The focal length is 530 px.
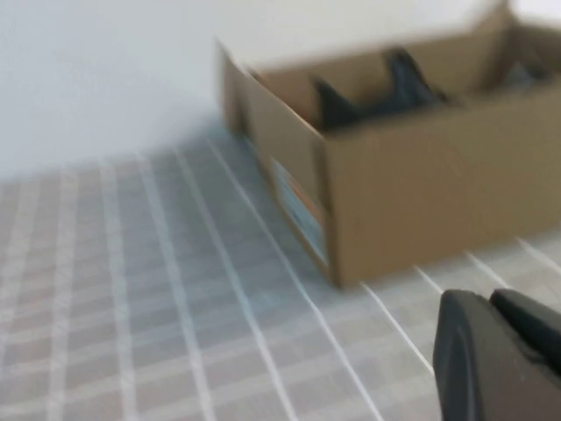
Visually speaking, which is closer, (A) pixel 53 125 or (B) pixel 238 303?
(B) pixel 238 303

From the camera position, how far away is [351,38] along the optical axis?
2.452 feet

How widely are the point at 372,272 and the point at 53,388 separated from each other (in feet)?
0.81

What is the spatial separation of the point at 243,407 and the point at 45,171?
1.686 feet

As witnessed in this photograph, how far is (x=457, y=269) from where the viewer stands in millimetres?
430

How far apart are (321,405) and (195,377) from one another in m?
0.09

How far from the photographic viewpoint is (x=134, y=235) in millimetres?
545

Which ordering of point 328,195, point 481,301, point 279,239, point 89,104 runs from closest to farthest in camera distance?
1. point 481,301
2. point 328,195
3. point 279,239
4. point 89,104

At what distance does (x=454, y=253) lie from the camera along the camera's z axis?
440 mm

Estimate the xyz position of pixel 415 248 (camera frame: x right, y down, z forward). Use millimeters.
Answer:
(110, 21, 427)

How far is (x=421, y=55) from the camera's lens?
583 millimetres

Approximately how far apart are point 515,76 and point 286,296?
1.283 feet

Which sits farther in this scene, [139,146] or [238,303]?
[139,146]

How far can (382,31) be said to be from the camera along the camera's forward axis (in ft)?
2.48

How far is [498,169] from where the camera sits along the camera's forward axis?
41.3 cm

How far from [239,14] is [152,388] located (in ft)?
1.65

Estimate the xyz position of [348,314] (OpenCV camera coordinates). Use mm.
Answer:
(53, 69, 399)

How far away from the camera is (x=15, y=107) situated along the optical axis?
2.196ft

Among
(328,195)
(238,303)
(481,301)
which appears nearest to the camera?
(481,301)

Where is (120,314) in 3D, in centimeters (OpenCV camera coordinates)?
(-12.8, 7.5, 43.5)

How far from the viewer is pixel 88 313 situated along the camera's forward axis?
44.2 cm

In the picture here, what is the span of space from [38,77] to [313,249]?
435 millimetres

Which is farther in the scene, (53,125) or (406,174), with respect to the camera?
(53,125)
